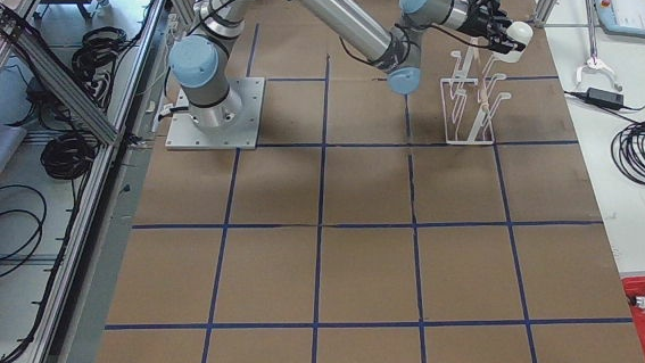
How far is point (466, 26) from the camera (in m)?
1.001
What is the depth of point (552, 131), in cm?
119.2
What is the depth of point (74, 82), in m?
1.690
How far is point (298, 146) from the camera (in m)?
1.181
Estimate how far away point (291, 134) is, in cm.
119.9
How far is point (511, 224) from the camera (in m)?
1.057
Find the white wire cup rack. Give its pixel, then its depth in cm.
(468, 121), 120.7 cm
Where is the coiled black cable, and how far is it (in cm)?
(628, 153), 123.9 cm
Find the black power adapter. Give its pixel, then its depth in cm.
(603, 97), 132.9 cm
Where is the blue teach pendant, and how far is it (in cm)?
(619, 6), 151.7 cm
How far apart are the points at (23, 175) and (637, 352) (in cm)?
234.7
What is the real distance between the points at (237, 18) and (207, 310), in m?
0.708
